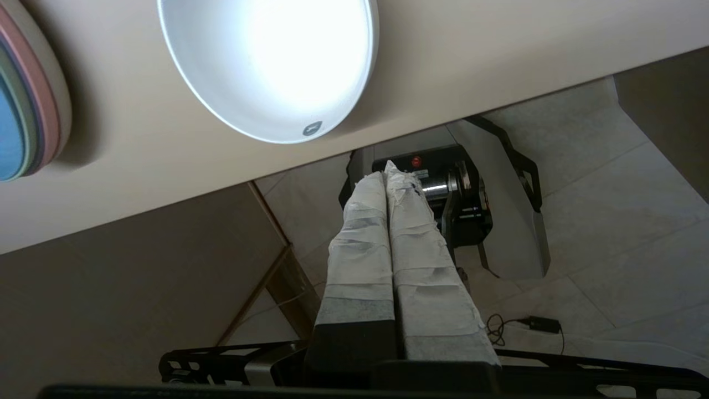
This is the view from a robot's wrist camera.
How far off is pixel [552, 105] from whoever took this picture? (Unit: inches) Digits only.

41.3

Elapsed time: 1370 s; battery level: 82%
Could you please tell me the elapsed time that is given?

1370 s

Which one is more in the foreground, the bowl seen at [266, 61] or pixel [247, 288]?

bowl seen at [266, 61]

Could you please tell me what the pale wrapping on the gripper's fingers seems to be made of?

It seems to be made of strips of tape.

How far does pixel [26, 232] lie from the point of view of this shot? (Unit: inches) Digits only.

18.5

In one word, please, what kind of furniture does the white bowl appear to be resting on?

Table

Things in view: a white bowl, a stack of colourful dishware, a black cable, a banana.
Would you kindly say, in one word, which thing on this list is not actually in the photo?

Banana

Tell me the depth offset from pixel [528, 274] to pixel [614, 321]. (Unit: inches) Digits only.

12.4

